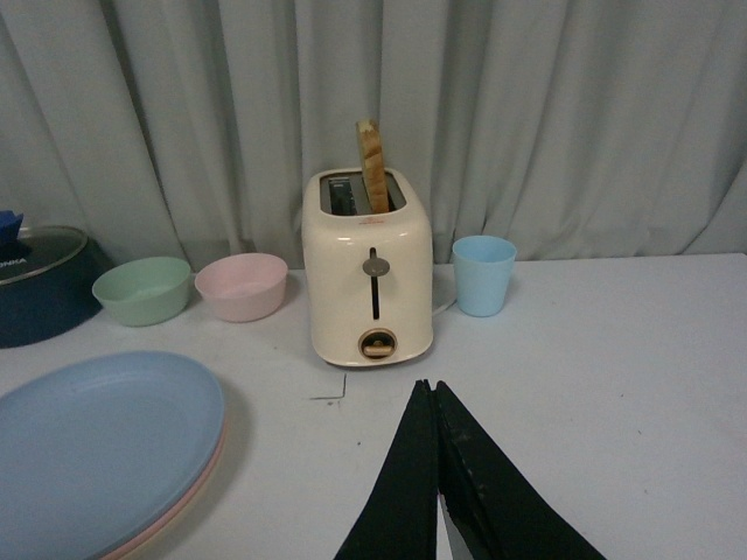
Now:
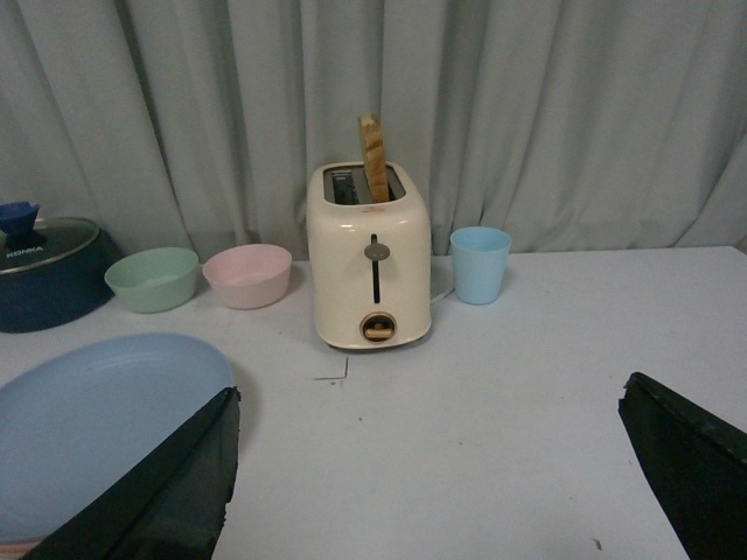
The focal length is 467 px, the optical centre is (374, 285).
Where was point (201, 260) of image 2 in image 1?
[194, 270]
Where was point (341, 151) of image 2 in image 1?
[338, 156]
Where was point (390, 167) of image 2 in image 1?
[389, 174]
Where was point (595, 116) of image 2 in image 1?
[603, 119]
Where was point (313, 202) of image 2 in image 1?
[309, 212]
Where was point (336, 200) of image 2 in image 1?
[333, 209]
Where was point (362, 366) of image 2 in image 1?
[360, 385]
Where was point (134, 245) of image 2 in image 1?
[124, 254]
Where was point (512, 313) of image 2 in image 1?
[518, 326]
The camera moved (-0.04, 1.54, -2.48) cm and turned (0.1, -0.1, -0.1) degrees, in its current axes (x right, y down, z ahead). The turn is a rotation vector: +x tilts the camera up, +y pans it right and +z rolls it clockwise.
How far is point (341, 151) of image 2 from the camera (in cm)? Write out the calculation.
In image 1: (338, 156)
Lens distortion: small
With the camera's turn undone = (338, 156) rotated by (-0.1, 0.1, 0.1) degrees = (339, 157)
Disparity in y = 157 - 151 = 6 px, too small to triangulate
Estimated depth ≈ 61.5 cm
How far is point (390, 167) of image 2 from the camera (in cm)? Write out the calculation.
In image 1: (389, 174)
Lens distortion: small
With the camera's turn undone = (389, 174) rotated by (-0.1, 0.1, 0.1) degrees = (390, 175)
Disparity in y = 175 - 167 = 8 px, too small to triangulate
Estimated depth ≈ 59.5 cm
